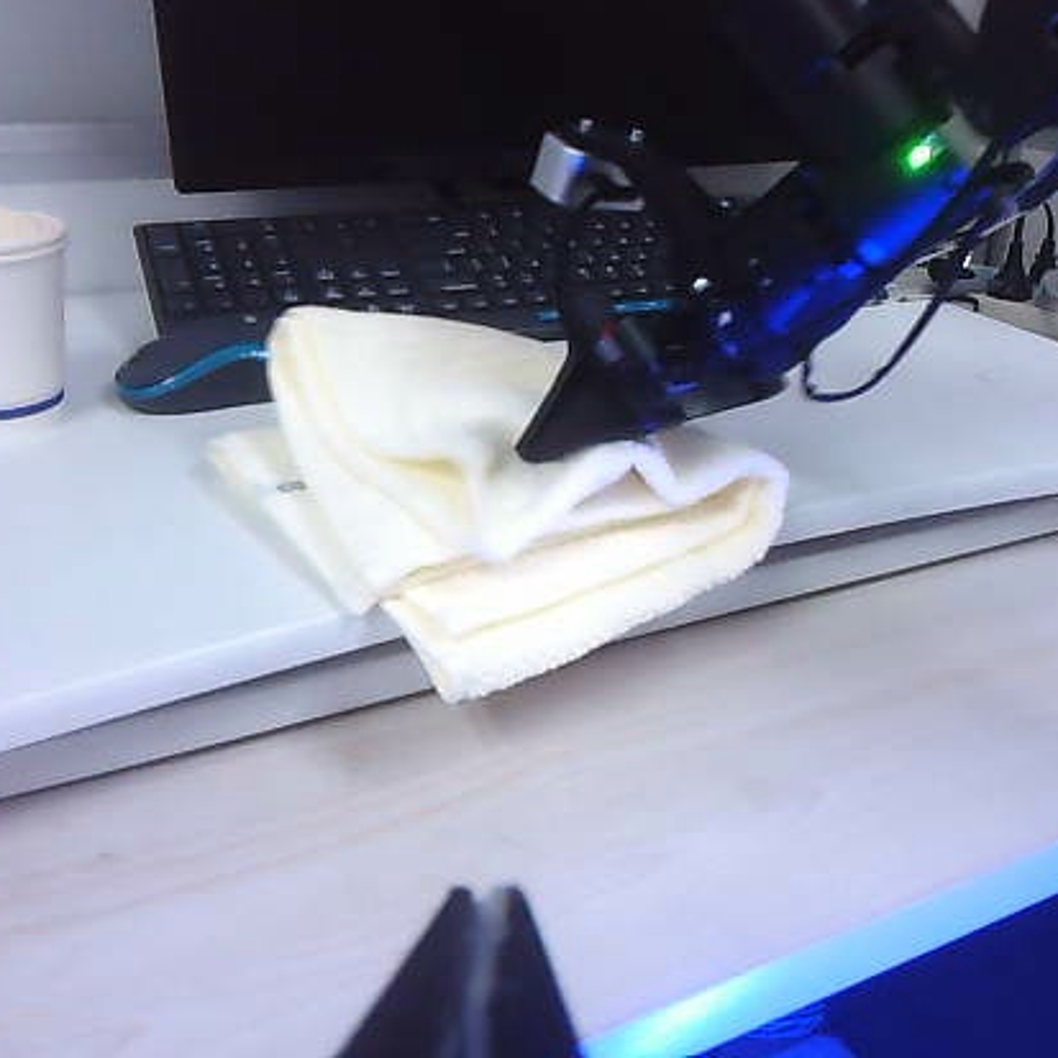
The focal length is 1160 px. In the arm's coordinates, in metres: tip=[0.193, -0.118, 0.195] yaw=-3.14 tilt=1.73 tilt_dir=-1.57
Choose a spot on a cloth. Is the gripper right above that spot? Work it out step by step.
Cloth: pixel (508, 564)
Spot straight below the gripper: below the picture
Offset right in the picture ≈ -0.027 m
Offset up in the picture ≈ 0.297 m
Picture right, in the arm's axes = (cos(yaw), sin(yaw)) = (cos(-3.14), sin(-3.14)) = (-1.000, -0.002)
Picture up, in the arm's axes = (-sin(yaw), cos(yaw)) = (0.002, -1.000)
Move = offset right × picture right + offset up × picture up = -0.027 × (-1.000, -0.002) + 0.297 × (0.002, -1.000) = (0.028, -0.297) m
Target = tip + move = (0.193, -0.118) + (0.028, -0.297) = (0.221, -0.415) m
Distance to move = √(0.028² + (-0.297)²) = 0.298 m
Lined up (within 0.02 m)? 0.298 ≥ 0.02, so no
